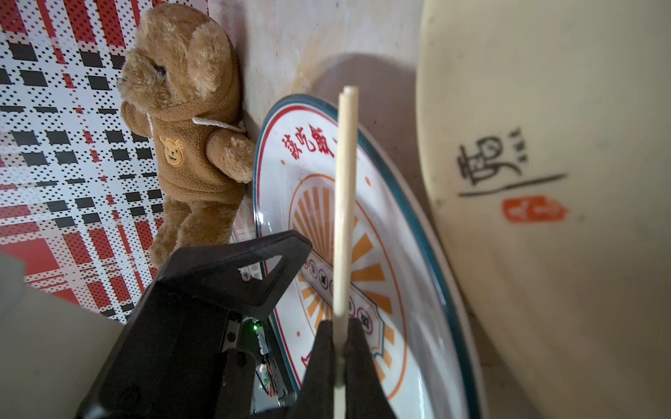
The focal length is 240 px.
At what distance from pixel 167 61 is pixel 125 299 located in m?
0.56

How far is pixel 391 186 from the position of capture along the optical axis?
0.07 metres

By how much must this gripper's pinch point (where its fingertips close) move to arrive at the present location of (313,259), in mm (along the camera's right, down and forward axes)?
(-17, -17, 65)

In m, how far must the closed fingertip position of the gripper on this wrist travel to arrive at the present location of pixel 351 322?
0.009

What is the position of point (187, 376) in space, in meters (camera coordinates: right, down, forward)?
(-0.075, 0.080, 0.117)

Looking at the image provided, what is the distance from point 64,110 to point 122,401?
1.606 feet

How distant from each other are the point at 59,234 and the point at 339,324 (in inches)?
24.22

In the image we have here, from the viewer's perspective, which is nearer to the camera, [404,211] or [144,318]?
[404,211]

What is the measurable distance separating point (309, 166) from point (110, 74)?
0.47 m

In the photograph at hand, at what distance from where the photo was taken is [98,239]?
46.2cm

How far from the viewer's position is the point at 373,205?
3.61 inches

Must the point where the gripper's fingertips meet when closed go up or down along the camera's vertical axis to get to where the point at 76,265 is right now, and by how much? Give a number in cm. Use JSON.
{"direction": "down", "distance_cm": 5.9}

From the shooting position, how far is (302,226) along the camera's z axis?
0.16 meters

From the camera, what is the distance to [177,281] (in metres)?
0.13

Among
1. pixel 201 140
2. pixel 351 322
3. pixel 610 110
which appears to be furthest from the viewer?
pixel 201 140

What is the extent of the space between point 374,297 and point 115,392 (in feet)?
0.36

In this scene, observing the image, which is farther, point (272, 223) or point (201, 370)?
point (272, 223)

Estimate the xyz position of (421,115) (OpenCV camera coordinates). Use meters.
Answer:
(0.022, -0.022, 0.061)

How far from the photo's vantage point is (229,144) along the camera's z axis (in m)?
0.24

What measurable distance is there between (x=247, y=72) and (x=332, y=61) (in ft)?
0.55

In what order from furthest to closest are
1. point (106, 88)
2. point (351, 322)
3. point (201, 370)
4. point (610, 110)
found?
1. point (106, 88)
2. point (201, 370)
3. point (351, 322)
4. point (610, 110)

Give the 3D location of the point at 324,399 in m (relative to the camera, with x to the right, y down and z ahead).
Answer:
(-0.004, 0.049, 0.064)

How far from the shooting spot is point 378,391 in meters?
0.06

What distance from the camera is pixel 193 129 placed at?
25.0cm

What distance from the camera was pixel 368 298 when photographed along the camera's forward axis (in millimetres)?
112

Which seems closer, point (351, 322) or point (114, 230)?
point (351, 322)

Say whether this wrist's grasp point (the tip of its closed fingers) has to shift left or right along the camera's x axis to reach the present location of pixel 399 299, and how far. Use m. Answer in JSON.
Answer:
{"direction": "right", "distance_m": 0.024}
